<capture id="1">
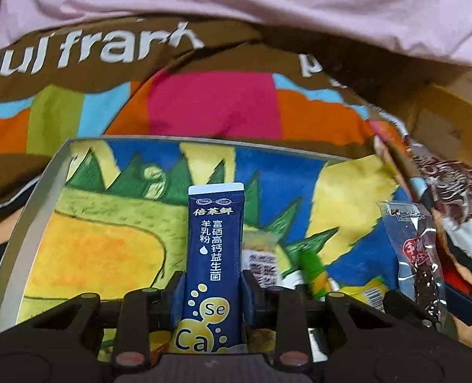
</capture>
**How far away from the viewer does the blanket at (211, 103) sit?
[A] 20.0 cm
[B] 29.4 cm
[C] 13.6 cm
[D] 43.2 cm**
[B] 29.4 cm

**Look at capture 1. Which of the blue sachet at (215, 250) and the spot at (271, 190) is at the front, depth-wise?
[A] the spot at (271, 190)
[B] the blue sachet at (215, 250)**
[B] the blue sachet at (215, 250)

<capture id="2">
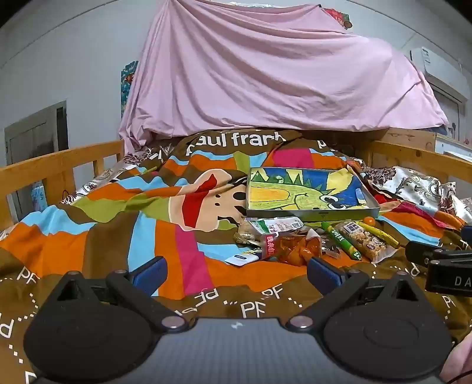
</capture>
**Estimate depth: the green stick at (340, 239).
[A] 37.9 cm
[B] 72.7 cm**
[A] 37.9 cm

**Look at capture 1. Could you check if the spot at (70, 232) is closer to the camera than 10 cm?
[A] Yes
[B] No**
[B] No

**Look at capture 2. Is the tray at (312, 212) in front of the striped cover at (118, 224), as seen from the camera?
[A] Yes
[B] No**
[B] No

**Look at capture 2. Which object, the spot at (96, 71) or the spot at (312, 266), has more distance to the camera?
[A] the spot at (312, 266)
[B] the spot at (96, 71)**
[B] the spot at (96, 71)

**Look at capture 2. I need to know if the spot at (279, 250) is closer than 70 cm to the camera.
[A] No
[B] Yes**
[B] Yes

